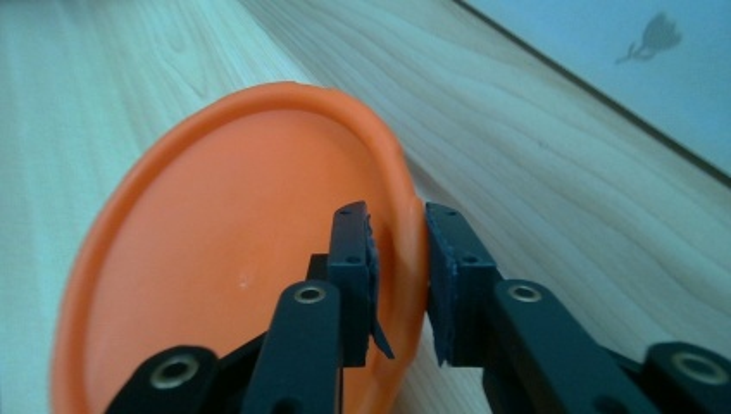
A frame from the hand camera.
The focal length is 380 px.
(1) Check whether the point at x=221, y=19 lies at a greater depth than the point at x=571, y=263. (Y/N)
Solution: Y
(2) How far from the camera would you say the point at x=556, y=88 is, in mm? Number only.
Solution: 164
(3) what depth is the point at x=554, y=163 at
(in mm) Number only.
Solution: 148
